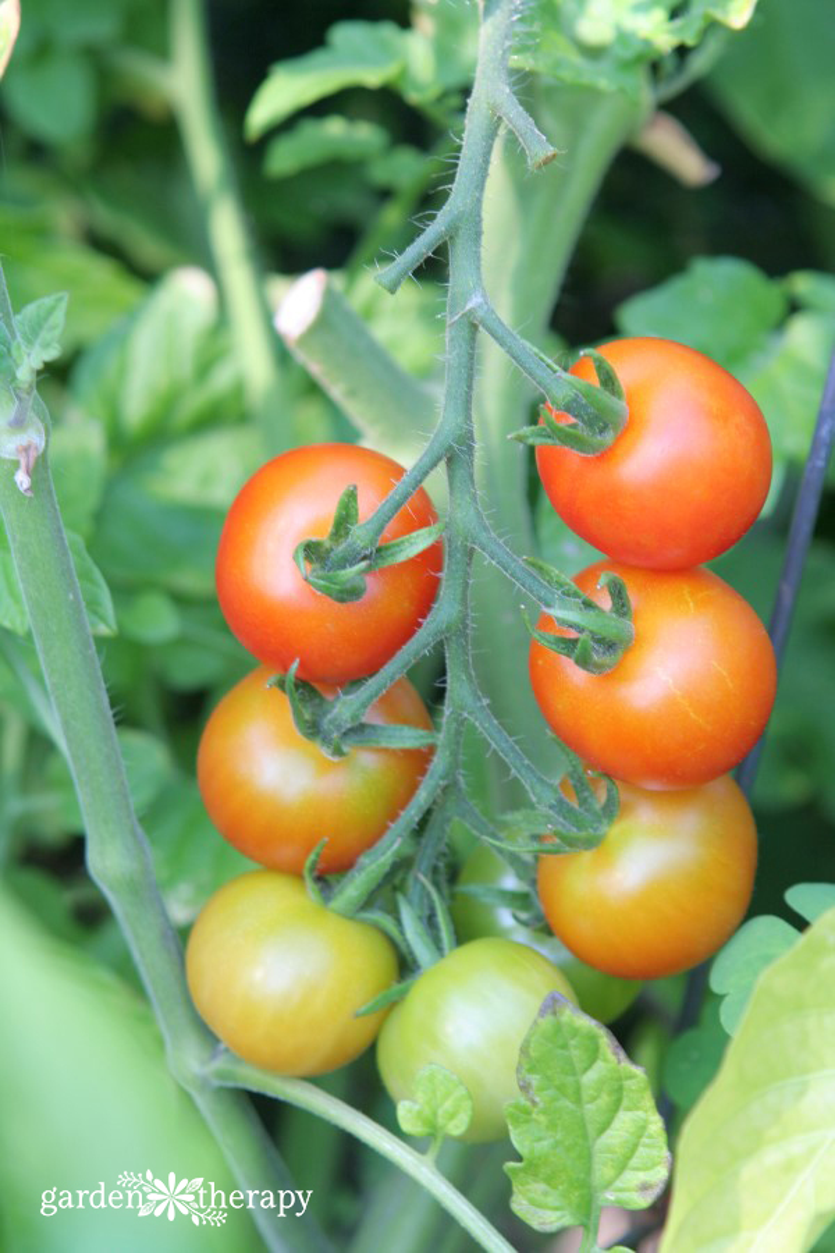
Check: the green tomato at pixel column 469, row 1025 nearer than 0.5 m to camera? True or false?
true
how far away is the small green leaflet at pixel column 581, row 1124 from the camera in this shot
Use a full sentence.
The distance between the lens and the small green leaflet at pixel column 581, row 1124 is 0.225 m.
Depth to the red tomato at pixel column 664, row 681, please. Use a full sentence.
The distance between the lens and the red tomato at pixel column 664, row 681 is 0.233 m.
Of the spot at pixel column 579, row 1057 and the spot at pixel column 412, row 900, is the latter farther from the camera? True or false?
true
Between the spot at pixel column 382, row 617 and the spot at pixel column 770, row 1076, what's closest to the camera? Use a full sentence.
Of the spot at pixel column 382, row 617 and the spot at pixel column 770, row 1076, the lower depth value goes to the spot at pixel column 770, row 1076.
